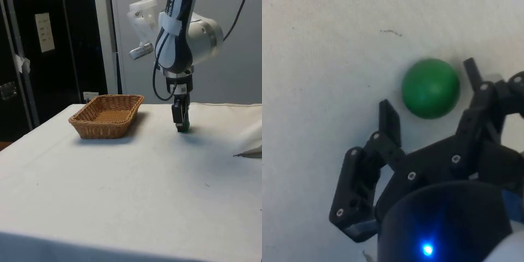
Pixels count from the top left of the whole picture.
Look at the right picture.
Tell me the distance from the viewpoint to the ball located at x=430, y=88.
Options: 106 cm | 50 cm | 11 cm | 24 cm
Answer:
24 cm
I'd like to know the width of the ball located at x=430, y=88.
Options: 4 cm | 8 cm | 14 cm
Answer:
4 cm
